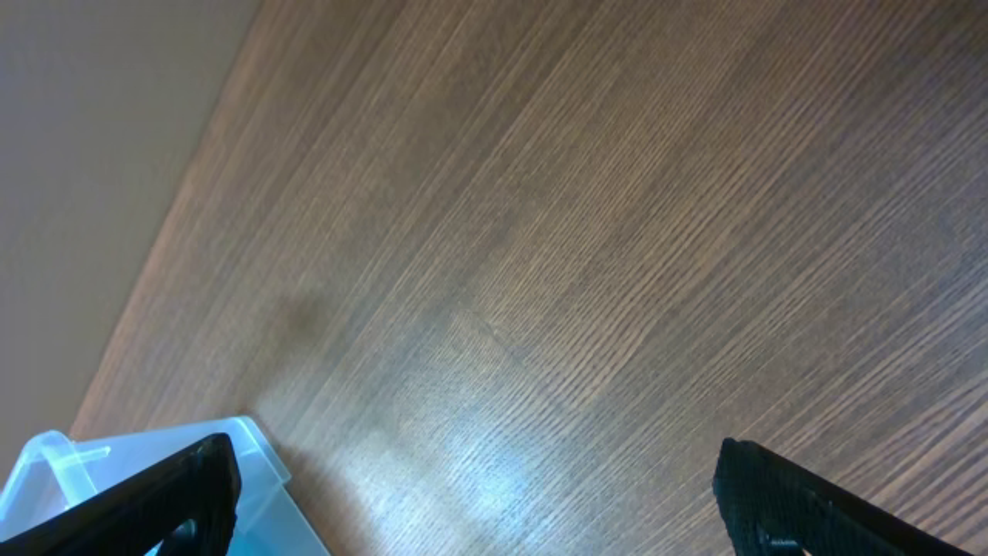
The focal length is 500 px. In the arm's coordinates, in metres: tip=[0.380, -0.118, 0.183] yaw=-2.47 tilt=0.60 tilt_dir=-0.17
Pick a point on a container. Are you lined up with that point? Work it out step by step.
Container: pixel (67, 470)
Going straight down, the gripper lands at: (641, 344)
Error right in the image ~ -0.297 m
Error up in the image ~ -0.076 m
Image right, in the arm's axes = (cos(yaw), sin(yaw)) = (cos(-2.47), sin(-2.47)) = (-0.783, -0.622)
Image up, in the arm's axes = (-sin(yaw), cos(yaw)) = (0.622, -0.783)
Move = error right * image right + error up * image up = -0.297 * (-0.783, -0.622) + (-0.076) * (0.622, -0.783) = (0.185, 0.244) m
Target = tip + move = (0.380, -0.118) + (0.185, 0.244) = (0.565, 0.126) m
Distance to move = sqrt(0.185**2 + 0.244**2) = 0.306 m
Lined up (within 0.02 m)? 0.306 >= 0.02, so no
